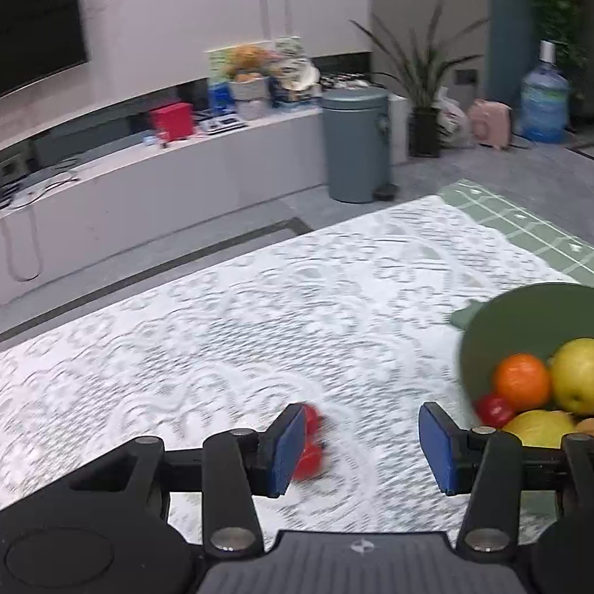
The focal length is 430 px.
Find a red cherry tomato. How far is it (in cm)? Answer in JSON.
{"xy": [493, 408], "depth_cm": 30.9}
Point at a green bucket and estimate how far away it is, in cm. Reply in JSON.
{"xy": [535, 319], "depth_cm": 34.1}
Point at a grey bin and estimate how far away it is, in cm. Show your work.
Position in the image: (357, 146)
Endpoints: (324, 147), (389, 143)
Apparent size = sqrt((389 - 324)**2 + (147 - 143)**2) = 65 px
True size ~ 23.6 cm
Depth = focal length * true size / apparent size = 430 * 23.6 / 65 = 156.1 cm
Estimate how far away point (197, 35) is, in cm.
133.6
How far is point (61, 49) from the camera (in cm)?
101.2
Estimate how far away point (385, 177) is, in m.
1.583
